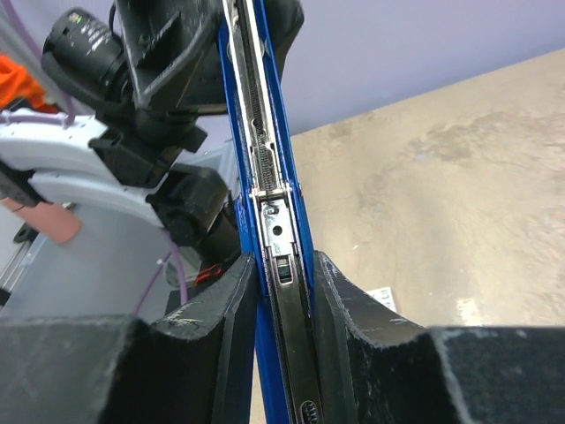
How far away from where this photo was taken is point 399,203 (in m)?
0.457

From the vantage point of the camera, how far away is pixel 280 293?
0.130m

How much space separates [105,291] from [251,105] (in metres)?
0.526

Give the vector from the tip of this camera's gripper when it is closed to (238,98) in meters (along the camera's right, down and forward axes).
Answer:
(-0.020, -0.068, -0.002)

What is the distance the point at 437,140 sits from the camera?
50.6 centimetres

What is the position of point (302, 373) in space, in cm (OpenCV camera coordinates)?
(0.5, 5.6, 12.4)

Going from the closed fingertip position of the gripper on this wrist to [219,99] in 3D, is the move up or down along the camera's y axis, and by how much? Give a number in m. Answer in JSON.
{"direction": "up", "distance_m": 0.091}

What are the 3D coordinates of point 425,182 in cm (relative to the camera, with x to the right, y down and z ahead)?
(18.2, -4.7, 46.3)

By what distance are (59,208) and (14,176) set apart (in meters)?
0.267

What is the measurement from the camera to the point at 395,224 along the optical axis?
1.436 feet

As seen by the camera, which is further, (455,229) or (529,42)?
(529,42)

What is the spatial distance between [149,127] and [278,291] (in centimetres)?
23.6

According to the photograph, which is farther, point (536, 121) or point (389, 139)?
point (389, 139)

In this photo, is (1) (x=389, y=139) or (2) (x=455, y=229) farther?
(1) (x=389, y=139)

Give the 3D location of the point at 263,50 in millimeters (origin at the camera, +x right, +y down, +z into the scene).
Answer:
(-11, -71, 147)

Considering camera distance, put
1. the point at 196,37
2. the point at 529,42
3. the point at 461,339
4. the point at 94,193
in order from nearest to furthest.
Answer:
the point at 461,339, the point at 196,37, the point at 94,193, the point at 529,42

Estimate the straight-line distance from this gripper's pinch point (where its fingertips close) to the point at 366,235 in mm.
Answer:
311

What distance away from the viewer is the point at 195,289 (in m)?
0.480

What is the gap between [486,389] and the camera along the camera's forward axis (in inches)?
1.18

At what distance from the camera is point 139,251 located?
1.930ft

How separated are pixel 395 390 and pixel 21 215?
2.606ft

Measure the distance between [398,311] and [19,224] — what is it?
0.849 meters

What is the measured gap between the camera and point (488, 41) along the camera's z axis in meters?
0.562

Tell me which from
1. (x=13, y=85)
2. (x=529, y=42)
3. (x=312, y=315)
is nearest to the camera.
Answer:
(x=312, y=315)

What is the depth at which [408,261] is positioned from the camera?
0.398 m

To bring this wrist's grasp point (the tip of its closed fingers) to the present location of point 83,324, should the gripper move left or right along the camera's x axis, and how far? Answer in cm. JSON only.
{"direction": "left", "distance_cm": 1.9}

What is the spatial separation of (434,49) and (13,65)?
0.635 meters
